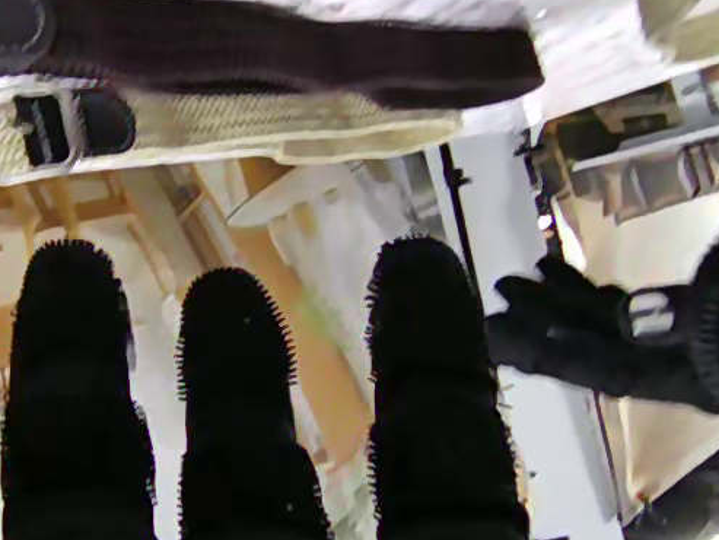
Which is nearer to the camera, would you say: the point at (137, 153) or the point at (692, 145)?
=> point at (137, 153)
Distance of the point at (321, 234) from the lens? Answer in feet. Roughly is fine. Just the number.
=> 4
Would you say the point at (102, 151) is behind the point at (565, 423), depth-wise, from the camera's view? Return a boolean.
=> False
